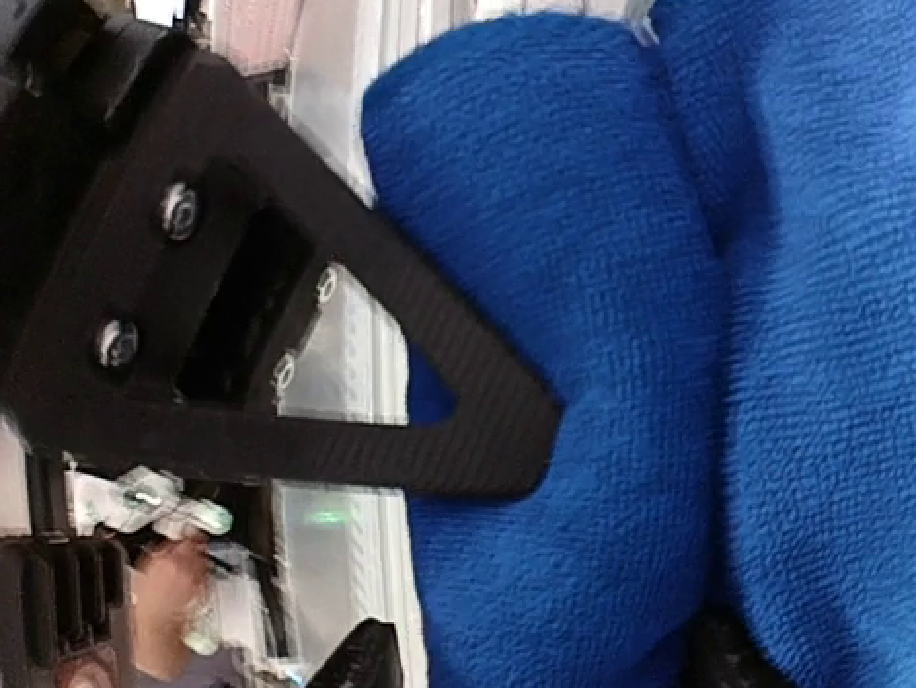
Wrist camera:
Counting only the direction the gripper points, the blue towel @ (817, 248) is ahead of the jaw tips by 0.4 inches.
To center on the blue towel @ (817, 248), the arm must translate right.
